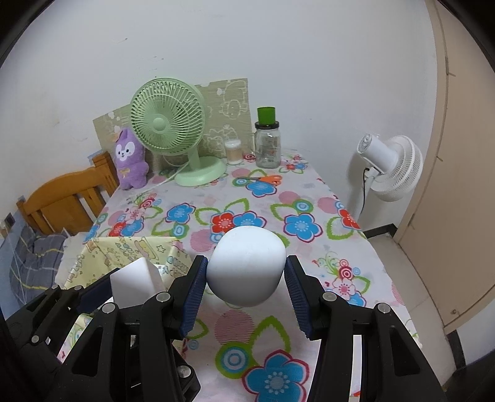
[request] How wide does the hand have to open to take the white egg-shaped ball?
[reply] About 0.044 m.
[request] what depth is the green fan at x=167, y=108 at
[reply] About 0.361 m.
